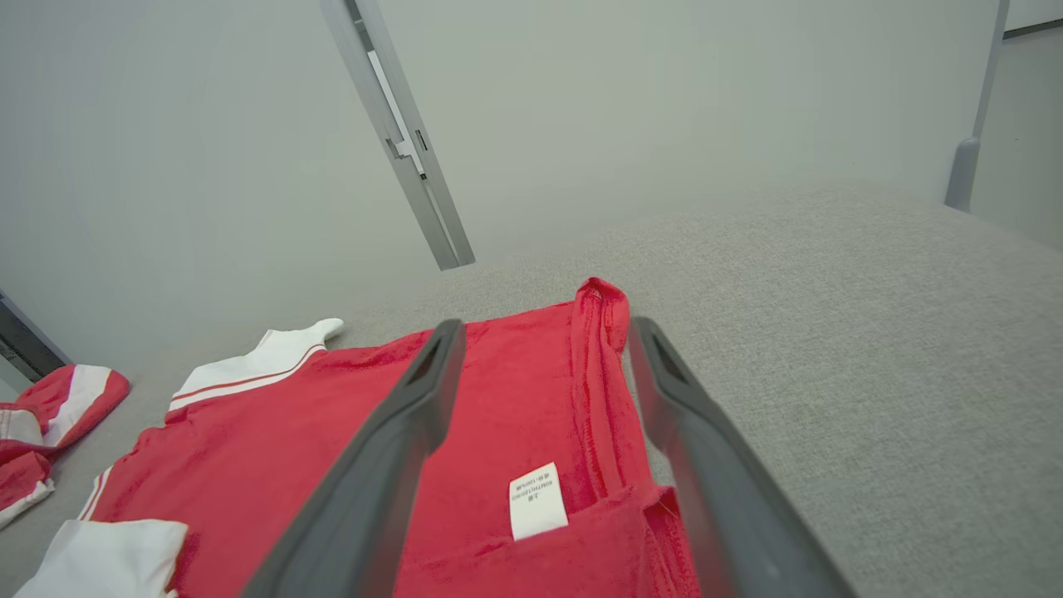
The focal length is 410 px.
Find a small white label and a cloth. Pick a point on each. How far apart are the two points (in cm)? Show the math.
Small white label: pixel (536, 513), depth: about 19.1 cm
Cloth: pixel (75, 395), depth: about 44.6 cm
Difference in the image plane: about 53.0 cm
Depth difference = 44.6 - 19.1 = 25.5 cm
Total distance = sqrt(difference in the image plane^2 + depth difference^2) = sqrt(53.0^2 + 25.5^2) = 58.8 cm
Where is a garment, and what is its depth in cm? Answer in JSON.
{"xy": [222, 470], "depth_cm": 28.7}
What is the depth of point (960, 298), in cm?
24.9
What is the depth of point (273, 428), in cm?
30.8
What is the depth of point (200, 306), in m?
0.87
